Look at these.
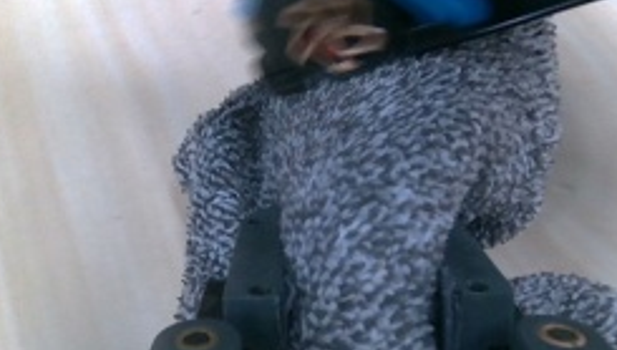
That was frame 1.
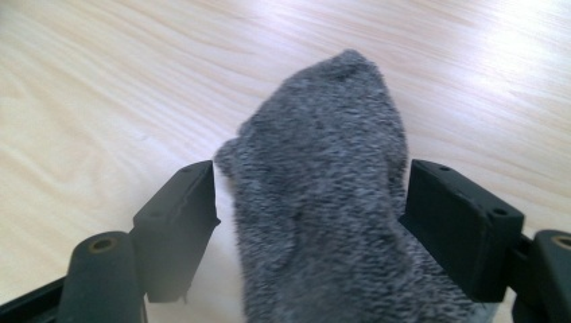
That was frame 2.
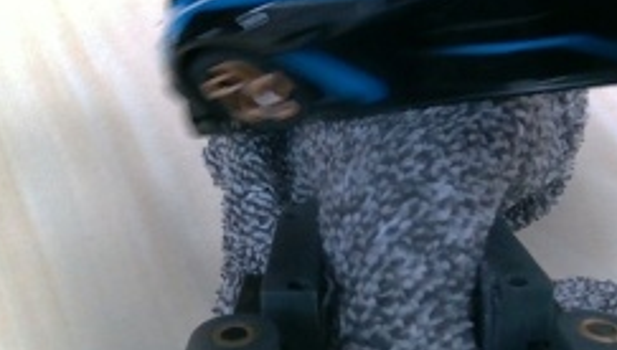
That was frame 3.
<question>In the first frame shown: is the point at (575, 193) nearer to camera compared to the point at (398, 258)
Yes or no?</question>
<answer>no</answer>
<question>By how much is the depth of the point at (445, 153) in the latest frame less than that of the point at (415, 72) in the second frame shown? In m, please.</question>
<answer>0.120 m</answer>
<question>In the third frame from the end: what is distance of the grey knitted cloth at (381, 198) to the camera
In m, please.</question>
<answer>0.082 m</answer>
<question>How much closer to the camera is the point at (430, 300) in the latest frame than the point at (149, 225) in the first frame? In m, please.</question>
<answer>0.084 m</answer>
